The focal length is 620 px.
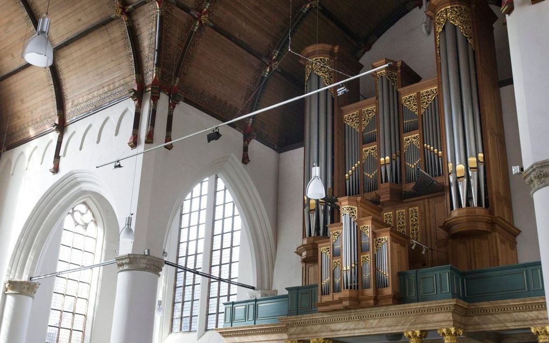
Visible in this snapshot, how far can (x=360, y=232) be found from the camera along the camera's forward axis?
12.8 meters

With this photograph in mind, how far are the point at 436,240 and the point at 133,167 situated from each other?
285 inches

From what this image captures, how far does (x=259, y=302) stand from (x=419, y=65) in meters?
7.62

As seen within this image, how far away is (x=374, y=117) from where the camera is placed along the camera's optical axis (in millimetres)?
15469

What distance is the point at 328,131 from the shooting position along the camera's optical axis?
1589 centimetres

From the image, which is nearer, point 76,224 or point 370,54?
point 370,54

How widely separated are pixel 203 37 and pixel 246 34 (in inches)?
48.4

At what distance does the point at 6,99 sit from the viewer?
1900cm

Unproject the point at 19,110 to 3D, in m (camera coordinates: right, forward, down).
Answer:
(-7.76, 18.97, -1.87)

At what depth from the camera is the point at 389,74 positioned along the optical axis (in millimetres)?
15578

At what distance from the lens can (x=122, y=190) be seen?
15023mm

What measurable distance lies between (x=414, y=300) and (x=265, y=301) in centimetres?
401

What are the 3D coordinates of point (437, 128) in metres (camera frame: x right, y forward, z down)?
(3.72, 14.17, -0.97)

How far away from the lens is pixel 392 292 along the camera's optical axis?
12.0m

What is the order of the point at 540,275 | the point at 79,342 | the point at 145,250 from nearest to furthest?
the point at 540,275 → the point at 145,250 → the point at 79,342

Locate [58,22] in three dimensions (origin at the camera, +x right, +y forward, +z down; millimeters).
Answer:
(-5703, 16438, -3934)

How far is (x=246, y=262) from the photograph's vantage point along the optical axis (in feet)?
61.4

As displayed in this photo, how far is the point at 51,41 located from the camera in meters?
17.1

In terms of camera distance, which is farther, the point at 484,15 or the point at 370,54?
the point at 370,54

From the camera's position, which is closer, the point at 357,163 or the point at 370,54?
the point at 357,163

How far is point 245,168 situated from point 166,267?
6.49m

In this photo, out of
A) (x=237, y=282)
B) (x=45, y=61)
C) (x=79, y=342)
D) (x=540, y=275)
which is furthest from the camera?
(x=79, y=342)

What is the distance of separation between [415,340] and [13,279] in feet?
37.2
